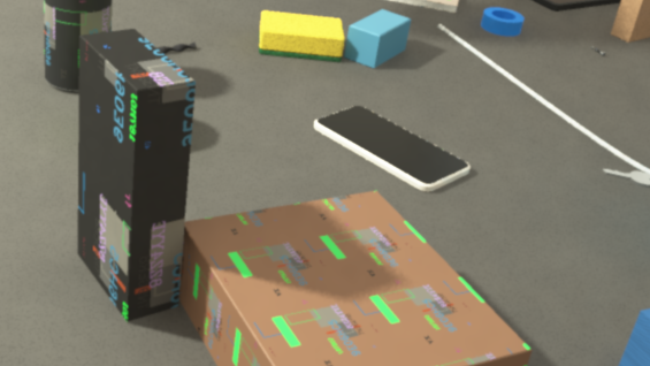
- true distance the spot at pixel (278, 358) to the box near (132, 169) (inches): 6
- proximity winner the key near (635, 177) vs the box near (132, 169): box
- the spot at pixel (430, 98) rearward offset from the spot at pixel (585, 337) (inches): 13
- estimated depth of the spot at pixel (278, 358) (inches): 22
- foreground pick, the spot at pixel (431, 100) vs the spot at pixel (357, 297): spot at pixel (357, 297)
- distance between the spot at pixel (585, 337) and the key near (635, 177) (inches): 11
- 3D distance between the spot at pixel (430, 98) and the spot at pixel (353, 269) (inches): 17
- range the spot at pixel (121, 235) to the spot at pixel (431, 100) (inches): 20
